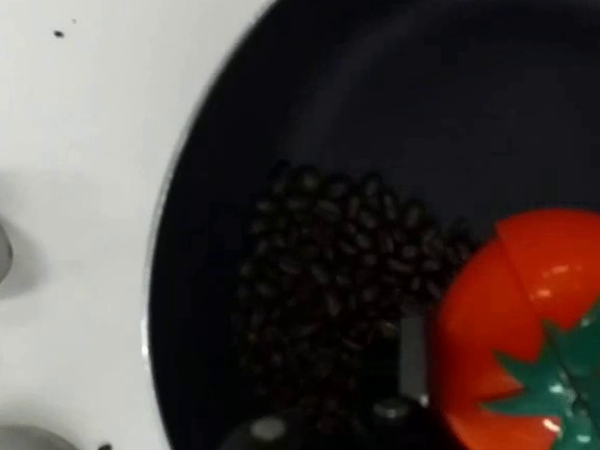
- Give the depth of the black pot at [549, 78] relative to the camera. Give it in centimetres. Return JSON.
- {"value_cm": 27.7}
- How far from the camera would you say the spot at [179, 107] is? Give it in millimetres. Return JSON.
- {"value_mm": 306}
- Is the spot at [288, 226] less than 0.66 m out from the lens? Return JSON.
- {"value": true}
